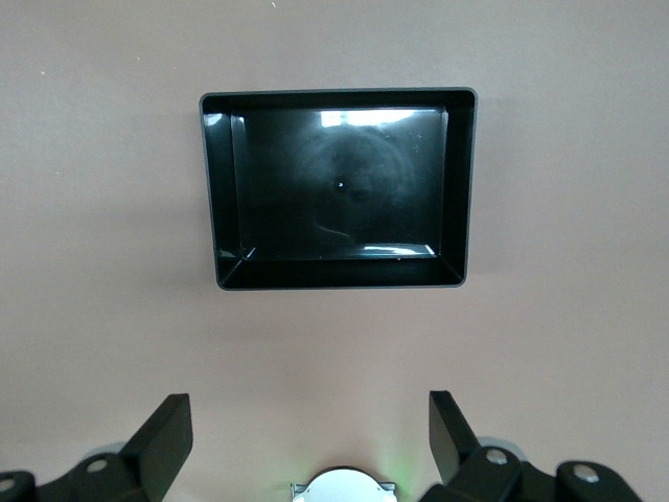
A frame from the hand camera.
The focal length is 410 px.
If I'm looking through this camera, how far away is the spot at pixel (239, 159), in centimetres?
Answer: Around 58.1cm.
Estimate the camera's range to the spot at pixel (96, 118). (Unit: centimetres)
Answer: Around 56.8cm.
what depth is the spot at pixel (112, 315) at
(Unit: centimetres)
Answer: Looks like 64.7cm.
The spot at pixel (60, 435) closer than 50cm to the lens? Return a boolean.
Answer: false
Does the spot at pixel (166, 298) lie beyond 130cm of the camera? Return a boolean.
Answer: false
